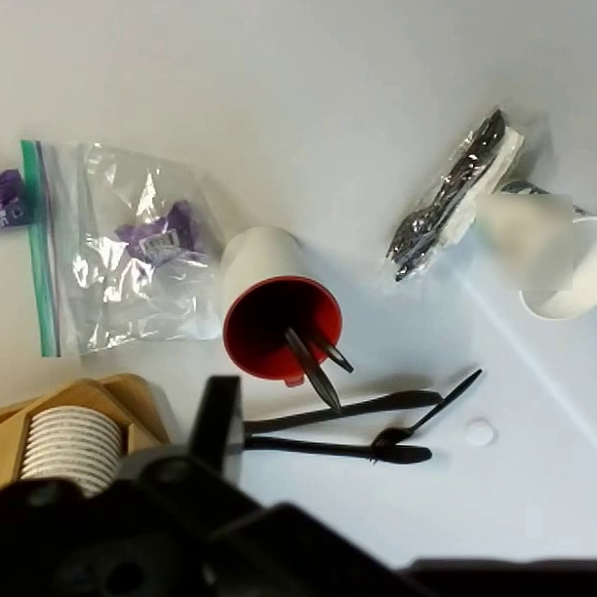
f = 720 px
* **farther item, the zip bag vs the counter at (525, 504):** The counter.
* **the zip bag at (98, 298) distance from the counter:** 0.549 meters.
* **breadth of the zip bag:** 0.145 meters.
